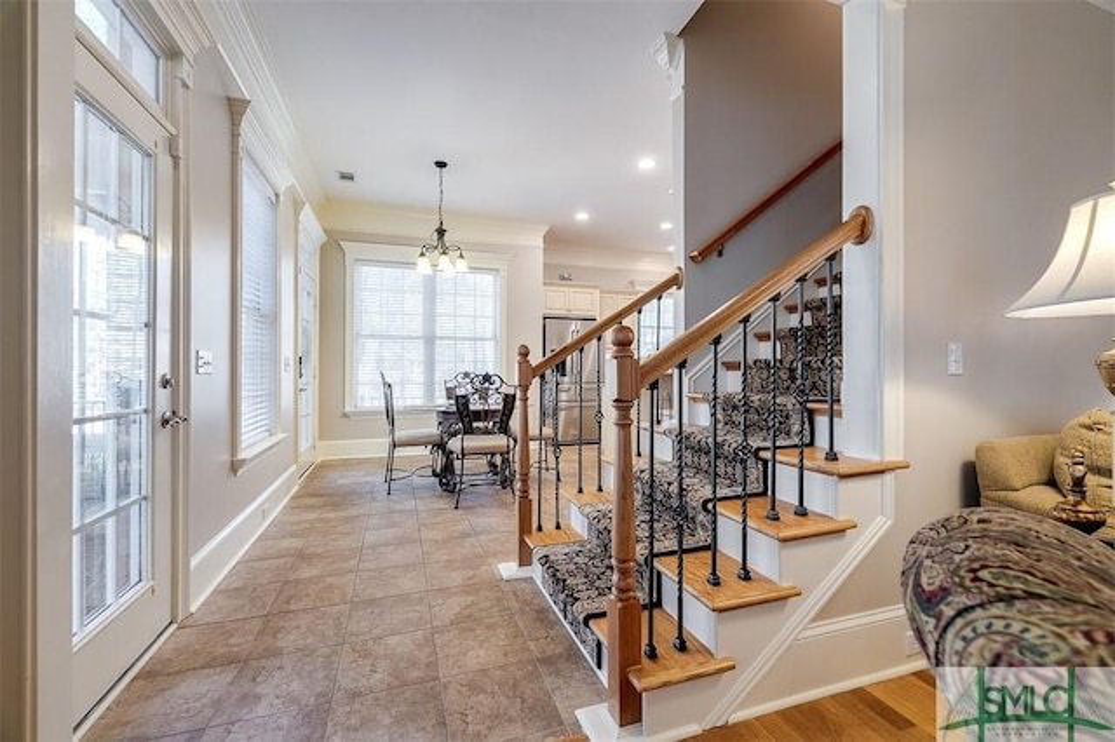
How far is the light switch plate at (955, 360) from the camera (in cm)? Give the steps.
Endpoints: (955, 341), (955, 376)
Real span ≈ 12.9 cm
Span in pixels = 376 - 341 = 35 px
Focal length ≈ 460 px
Distance from the camera = focal length · real span / span in pixels = 460 · 12.9 / 35 = 169.5 cm
